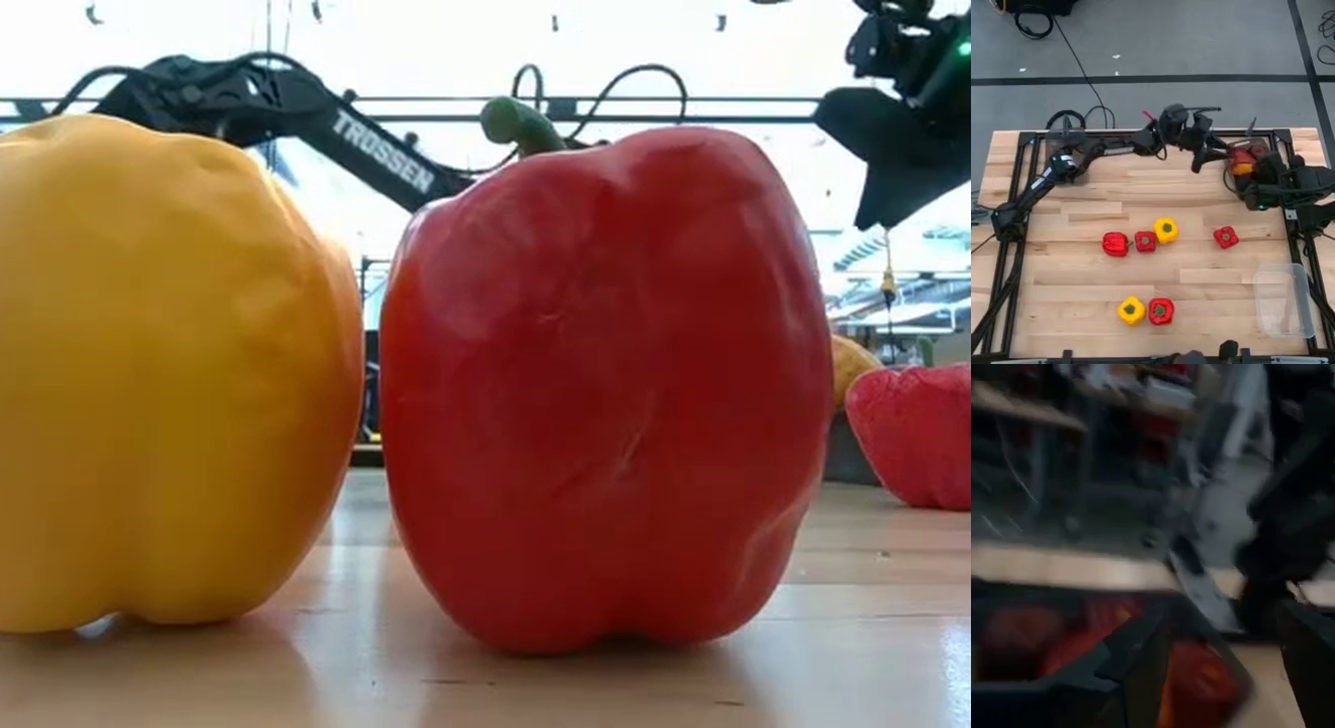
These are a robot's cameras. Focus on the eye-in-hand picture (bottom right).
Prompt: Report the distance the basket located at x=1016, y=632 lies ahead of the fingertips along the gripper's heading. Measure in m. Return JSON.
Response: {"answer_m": 0.088}

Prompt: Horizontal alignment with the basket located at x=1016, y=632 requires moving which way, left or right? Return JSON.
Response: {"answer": "left"}

